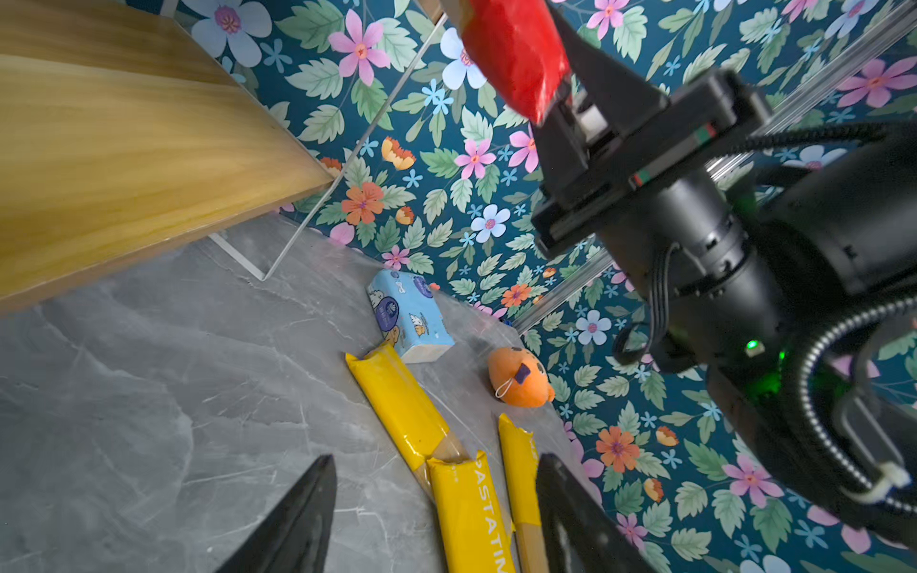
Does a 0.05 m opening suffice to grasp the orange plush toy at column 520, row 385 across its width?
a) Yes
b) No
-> b
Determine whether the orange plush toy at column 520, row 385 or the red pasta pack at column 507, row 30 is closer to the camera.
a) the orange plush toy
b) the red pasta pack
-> b
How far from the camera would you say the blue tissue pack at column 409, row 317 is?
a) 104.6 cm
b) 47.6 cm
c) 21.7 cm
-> b
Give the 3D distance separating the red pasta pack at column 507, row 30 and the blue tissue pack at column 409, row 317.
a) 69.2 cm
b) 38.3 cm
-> b
